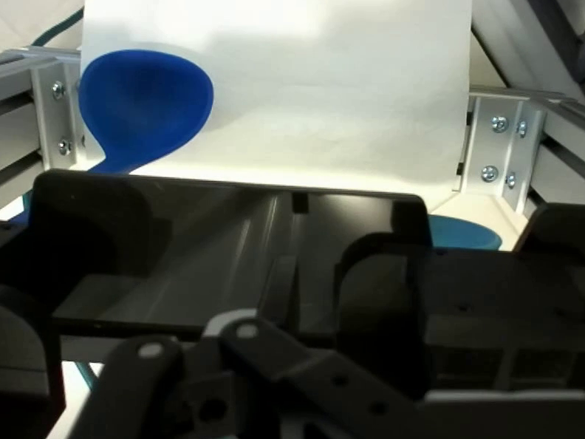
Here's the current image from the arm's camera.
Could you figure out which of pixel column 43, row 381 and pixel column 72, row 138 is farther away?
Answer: pixel column 72, row 138
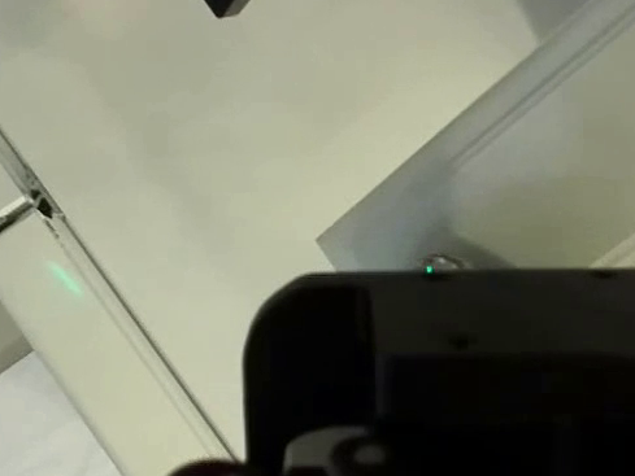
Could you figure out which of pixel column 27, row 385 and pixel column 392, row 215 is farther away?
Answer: pixel column 27, row 385
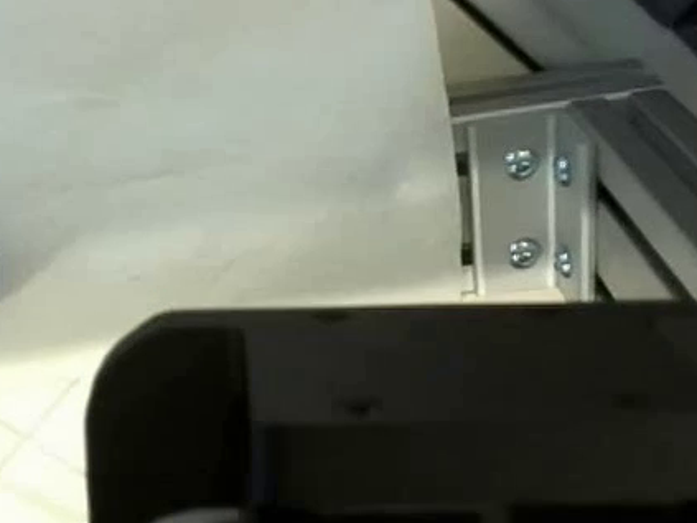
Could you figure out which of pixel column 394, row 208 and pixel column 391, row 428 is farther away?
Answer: pixel column 394, row 208
